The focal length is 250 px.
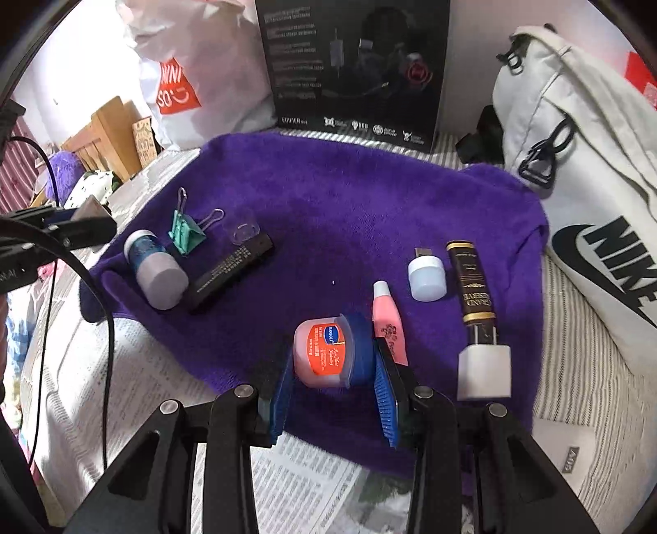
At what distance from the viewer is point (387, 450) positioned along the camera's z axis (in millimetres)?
92

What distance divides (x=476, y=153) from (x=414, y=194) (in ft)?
0.432

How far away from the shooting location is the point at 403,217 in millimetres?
194

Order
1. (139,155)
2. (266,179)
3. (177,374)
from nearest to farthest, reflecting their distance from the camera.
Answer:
1. (177,374)
2. (266,179)
3. (139,155)

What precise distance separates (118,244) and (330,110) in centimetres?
27.4

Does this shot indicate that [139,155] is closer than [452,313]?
No

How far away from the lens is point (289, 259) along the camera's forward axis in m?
0.180

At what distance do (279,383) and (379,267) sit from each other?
112 millimetres

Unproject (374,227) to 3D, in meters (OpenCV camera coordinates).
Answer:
(0.031, -0.040, 0.191)

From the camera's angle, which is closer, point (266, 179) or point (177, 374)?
point (177, 374)

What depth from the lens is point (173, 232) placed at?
7.70 inches

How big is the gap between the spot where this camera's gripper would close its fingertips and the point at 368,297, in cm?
4.5

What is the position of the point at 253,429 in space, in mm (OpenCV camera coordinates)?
(-25, 46, 65)

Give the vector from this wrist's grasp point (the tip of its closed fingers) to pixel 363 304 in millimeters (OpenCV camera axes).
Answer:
(17, -21, 29)

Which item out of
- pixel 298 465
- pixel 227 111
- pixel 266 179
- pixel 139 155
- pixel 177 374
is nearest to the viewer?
pixel 298 465

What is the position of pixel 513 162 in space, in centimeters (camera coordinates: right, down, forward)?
(15.3, -9.9, 15.8)

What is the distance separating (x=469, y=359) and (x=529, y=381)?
0.039 m

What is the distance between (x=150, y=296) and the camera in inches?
5.54

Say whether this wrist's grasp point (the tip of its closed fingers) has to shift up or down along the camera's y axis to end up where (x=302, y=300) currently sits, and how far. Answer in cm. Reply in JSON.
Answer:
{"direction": "up", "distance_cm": 2.3}

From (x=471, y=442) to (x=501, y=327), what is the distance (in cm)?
10.3

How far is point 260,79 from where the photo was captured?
0.794ft

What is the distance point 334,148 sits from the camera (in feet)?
0.677

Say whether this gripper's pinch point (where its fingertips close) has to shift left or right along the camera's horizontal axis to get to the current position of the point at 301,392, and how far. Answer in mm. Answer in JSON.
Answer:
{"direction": "left", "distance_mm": 19}

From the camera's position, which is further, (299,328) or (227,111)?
(227,111)

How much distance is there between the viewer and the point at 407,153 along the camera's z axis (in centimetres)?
25.7

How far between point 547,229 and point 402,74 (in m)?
0.198

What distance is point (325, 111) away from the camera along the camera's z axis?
262 mm
